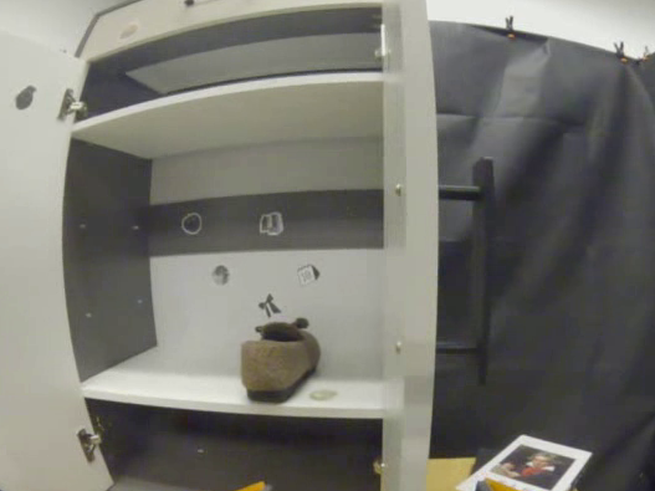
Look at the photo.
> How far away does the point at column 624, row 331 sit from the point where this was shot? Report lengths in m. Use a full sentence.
From where the picture was taken, the point at column 624, row 331 is about 0.837 m away.
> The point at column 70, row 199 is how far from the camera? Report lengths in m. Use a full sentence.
The distance from the camera to the point at column 70, row 199 is 0.520 m.
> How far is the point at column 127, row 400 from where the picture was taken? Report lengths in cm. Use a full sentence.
Measured from the camera, the point at column 127, row 400 is 48.5 cm away.
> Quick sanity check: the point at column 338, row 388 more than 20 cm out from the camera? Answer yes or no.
yes
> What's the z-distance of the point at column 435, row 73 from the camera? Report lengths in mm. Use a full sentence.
The camera is separated from the point at column 435, row 73 by 996 mm.
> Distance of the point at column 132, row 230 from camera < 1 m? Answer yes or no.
yes
